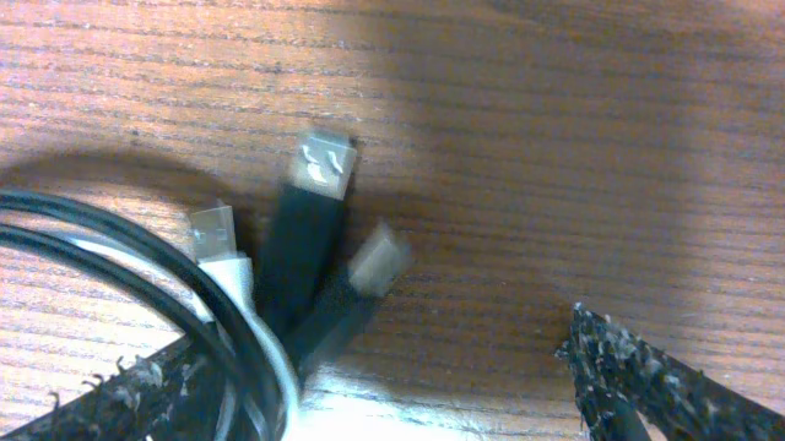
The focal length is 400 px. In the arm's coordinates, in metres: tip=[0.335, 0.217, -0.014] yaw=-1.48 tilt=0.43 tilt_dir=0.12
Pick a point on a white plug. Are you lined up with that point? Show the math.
White plug: at (220, 239)
Where the gripper would land: (388, 361)
Gap right in the image ≈ -0.040 m
Gap up in the image ≈ 0.030 m
Image right, in the arm's axes = (cos(yaw), sin(yaw)) = (cos(-1.48), sin(-1.48)) = (0.091, -0.996)
Image up, in the arm's axes = (-sin(yaw), cos(yaw)) = (0.996, 0.091)
Move = gap right · image right + gap up · image up = -0.040 · (0.091, -0.996) + 0.030 · (0.996, 0.091) = (0.026, 0.043) m
New position = tip + move = (0.335, 0.217) + (0.026, 0.043) = (0.361, 0.260) m
Length of the move = √(0.026² + 0.043²) = 0.050 m
Lined up (within 0.02 m)? 0.050 ≥ 0.02, so no
